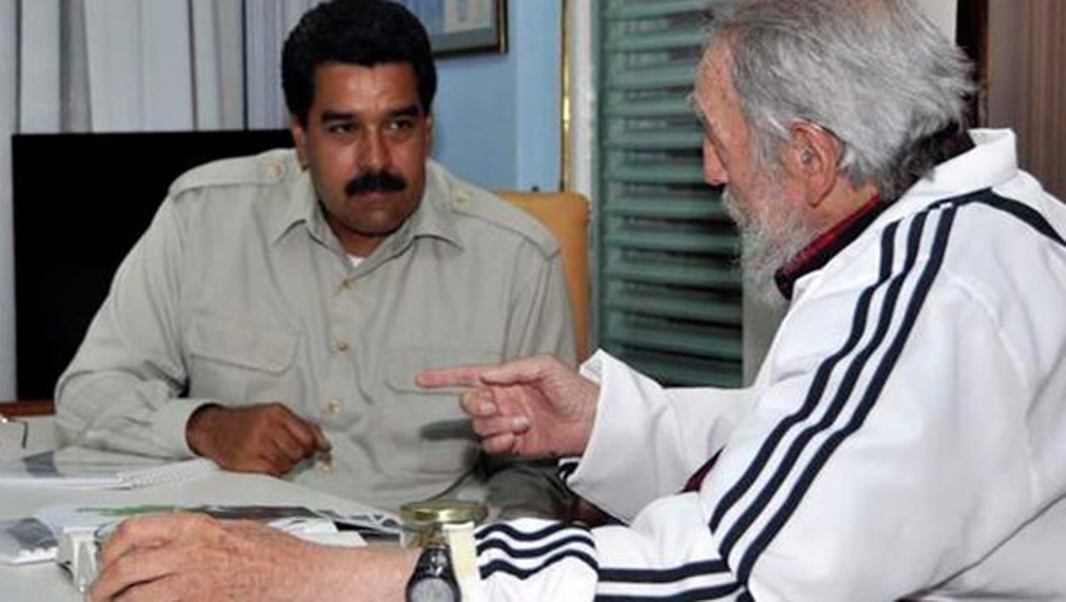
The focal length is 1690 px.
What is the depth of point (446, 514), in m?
1.765
